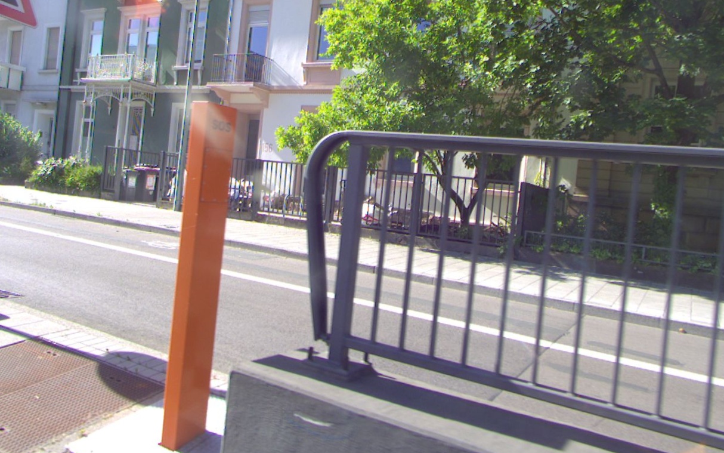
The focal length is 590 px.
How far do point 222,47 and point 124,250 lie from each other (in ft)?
46.3

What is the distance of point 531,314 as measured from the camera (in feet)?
24.2

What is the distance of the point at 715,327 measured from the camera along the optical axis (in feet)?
23.7

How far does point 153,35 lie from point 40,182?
807 centimetres

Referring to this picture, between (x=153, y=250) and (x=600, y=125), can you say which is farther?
(x=600, y=125)

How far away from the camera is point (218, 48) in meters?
21.4

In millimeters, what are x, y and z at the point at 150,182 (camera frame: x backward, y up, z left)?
(-18364, 1343, 6725)

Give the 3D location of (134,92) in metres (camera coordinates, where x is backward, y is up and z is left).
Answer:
(-23.72, 5.35, 9.44)

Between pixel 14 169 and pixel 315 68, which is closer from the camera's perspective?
pixel 315 68

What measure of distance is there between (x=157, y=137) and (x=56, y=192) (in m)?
5.29

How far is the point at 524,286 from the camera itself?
882cm

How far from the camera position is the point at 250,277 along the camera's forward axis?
7.91 meters

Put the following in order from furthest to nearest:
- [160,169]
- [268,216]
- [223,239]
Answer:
[160,169] > [268,216] > [223,239]

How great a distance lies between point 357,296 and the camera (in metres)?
7.43

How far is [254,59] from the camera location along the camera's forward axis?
2199 centimetres

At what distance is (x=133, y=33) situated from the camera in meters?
24.2

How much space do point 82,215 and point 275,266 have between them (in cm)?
597

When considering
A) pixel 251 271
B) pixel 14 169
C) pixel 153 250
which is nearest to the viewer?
pixel 251 271

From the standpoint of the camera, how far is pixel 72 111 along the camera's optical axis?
2583cm

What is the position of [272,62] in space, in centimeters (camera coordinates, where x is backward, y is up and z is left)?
(-2025, 551, 315)

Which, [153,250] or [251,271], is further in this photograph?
[153,250]

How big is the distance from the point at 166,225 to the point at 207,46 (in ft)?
37.9

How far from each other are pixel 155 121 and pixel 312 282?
17528mm
